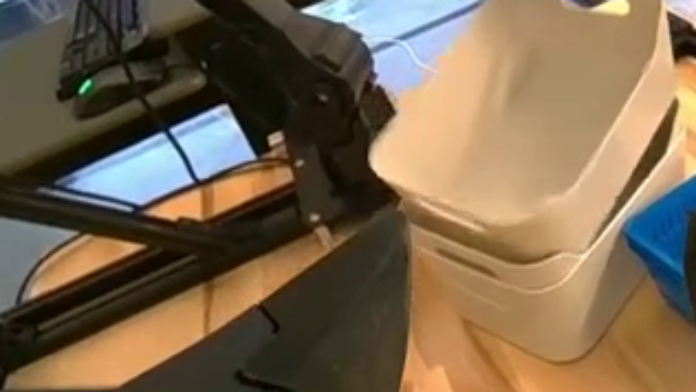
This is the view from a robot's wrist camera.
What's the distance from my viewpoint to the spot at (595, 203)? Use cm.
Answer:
41.6 cm
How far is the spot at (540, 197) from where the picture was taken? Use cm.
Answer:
47.4 cm
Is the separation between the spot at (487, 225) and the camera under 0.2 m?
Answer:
No
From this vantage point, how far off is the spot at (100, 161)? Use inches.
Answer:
40.7 in
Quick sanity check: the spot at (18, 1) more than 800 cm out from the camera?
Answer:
No
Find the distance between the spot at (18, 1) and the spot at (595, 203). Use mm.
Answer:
3605 mm
